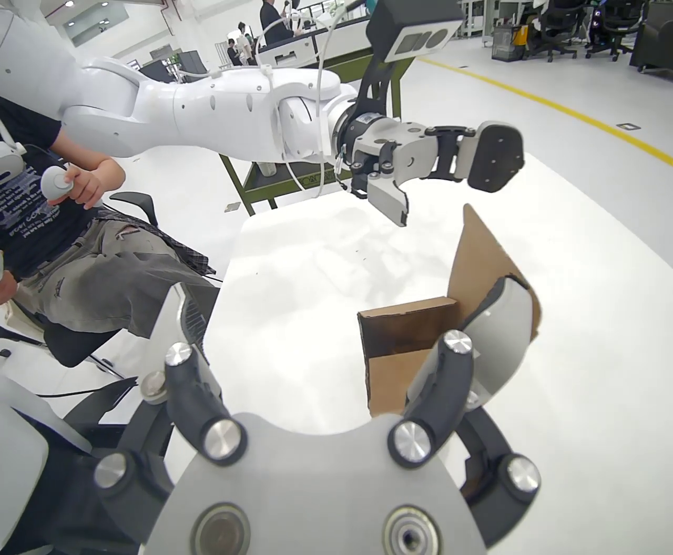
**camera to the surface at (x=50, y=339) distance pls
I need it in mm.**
645

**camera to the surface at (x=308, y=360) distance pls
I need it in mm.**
301

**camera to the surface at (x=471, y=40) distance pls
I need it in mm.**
4243

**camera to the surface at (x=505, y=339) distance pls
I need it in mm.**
76

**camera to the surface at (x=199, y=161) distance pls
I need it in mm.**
2919

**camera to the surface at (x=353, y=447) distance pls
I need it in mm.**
58

